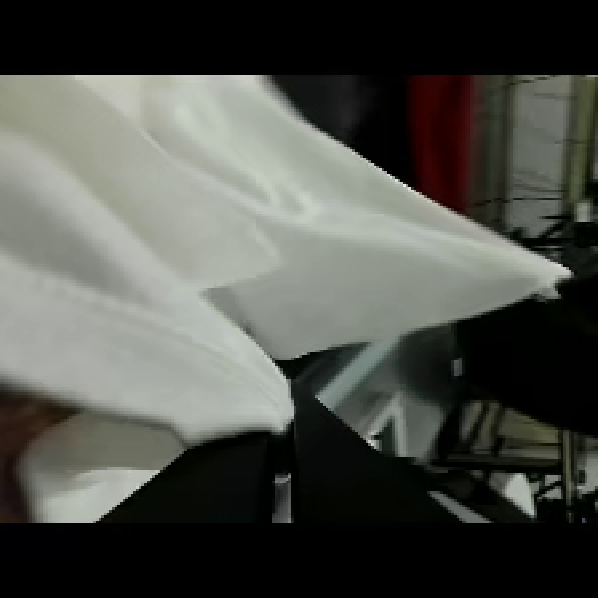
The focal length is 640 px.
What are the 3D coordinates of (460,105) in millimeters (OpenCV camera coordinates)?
(238, -269, 843)

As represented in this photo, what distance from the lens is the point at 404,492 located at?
0.116 m

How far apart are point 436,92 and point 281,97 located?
282 mm

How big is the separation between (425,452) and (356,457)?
1.038m

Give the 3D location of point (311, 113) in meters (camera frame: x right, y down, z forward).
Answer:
(0.035, -0.213, 0.694)

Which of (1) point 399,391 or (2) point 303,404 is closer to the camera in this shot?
(2) point 303,404

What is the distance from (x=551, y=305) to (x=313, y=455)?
1.902 meters

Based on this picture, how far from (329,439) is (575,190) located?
2497 millimetres

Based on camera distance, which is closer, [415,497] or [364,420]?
[415,497]

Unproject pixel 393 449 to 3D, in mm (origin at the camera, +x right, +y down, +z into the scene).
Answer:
(165, 202, 926)

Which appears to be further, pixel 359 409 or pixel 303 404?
pixel 359 409

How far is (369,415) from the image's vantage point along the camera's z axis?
872mm

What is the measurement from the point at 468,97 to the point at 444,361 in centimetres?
51.4

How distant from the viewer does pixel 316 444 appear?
0.134 m

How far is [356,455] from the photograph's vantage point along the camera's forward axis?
0.129 m

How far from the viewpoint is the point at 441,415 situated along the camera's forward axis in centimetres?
119.4

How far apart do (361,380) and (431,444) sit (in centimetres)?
36.0

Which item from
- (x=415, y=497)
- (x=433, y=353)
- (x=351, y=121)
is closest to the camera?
(x=415, y=497)

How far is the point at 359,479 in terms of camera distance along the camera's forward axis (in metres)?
0.121

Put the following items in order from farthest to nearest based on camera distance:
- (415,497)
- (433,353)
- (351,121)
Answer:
(433,353) > (351,121) > (415,497)

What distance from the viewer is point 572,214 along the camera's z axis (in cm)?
233.8

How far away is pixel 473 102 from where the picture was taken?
860mm

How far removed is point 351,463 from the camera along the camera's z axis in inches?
4.98
